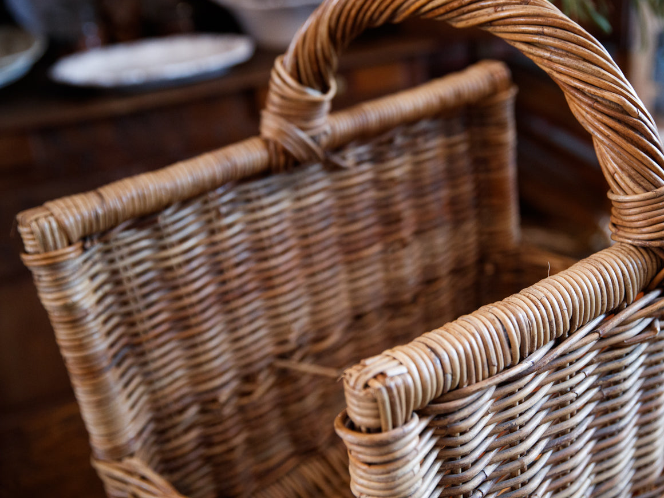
Question: how long is the white ceramic plate at column 153, row 61 actually, not in the image
[inches]
Answer: 11.2 inches

Question: In terms of distance to the camera, which is greater: the basket handle at column 529, row 34 or the white ceramic plate at column 153, row 61?
Answer: the white ceramic plate

